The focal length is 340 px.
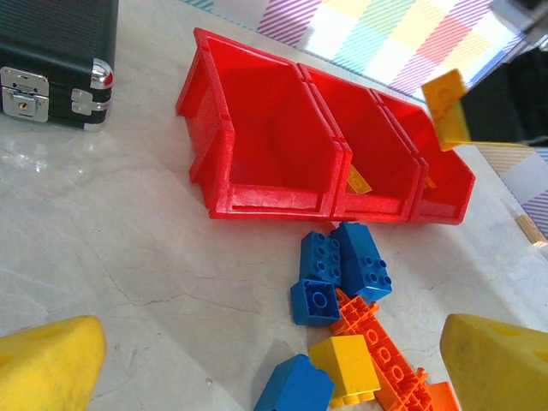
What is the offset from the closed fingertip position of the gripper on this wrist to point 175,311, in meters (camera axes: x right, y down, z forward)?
(-0.065, 0.037, 0.138)

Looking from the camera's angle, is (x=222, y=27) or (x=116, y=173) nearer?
(x=116, y=173)

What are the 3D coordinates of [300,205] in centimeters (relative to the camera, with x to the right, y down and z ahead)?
(2.8, -0.2, 30.4)

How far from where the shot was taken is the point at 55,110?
250mm

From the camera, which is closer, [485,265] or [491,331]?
[491,331]

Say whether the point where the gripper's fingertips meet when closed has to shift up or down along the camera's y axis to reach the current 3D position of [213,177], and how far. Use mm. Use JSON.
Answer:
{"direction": "up", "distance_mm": 58}

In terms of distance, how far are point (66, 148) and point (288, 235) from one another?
20.4cm

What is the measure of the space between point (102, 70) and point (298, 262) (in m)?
0.222

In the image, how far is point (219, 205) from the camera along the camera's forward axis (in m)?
0.258

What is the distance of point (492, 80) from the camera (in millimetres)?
246

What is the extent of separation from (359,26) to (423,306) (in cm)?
53.5

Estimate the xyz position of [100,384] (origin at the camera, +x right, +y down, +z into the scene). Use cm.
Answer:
(-9.4, 9.9, 18.6)

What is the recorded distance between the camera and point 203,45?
30.4cm

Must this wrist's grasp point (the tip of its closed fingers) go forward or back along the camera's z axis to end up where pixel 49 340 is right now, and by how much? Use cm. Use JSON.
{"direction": "back", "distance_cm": 1.9}

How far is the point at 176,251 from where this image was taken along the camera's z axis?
0.258 meters

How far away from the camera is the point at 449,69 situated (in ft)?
2.585

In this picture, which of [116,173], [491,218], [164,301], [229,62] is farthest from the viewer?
[491,218]

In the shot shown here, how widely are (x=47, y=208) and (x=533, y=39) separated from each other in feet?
1.269

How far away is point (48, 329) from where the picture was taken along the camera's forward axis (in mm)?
81

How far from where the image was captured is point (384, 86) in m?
0.768

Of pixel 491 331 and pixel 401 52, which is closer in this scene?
pixel 491 331

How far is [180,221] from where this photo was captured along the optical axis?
276 millimetres

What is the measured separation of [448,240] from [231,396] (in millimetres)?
383

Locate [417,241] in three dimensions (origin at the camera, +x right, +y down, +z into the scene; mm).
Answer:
(191, 44, 430)

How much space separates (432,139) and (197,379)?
44.3 cm

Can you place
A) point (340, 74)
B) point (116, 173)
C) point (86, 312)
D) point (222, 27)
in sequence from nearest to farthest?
point (86, 312) → point (116, 173) → point (222, 27) → point (340, 74)

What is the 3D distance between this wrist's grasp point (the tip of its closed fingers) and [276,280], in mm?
196
